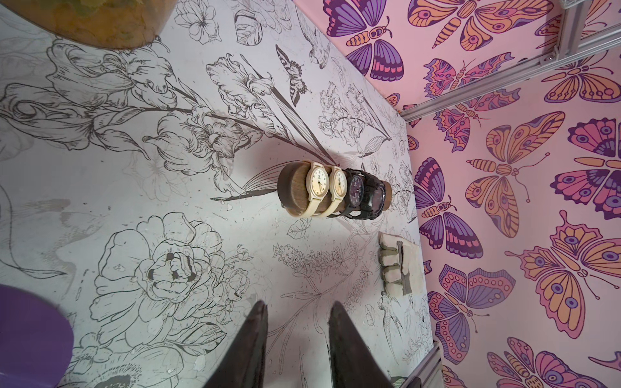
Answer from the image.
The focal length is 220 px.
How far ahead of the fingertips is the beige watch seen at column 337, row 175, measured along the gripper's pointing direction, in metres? 0.17m
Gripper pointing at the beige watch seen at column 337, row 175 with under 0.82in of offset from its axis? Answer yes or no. No
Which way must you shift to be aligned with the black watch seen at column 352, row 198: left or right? Right
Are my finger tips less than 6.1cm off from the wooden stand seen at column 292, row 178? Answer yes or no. No
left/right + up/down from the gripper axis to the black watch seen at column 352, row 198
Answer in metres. Right by 0.07m, down by 0.05m
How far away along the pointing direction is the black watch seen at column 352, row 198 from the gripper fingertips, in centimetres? 19cm
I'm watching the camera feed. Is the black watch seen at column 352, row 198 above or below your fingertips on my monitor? Above
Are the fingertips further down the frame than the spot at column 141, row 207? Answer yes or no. Yes
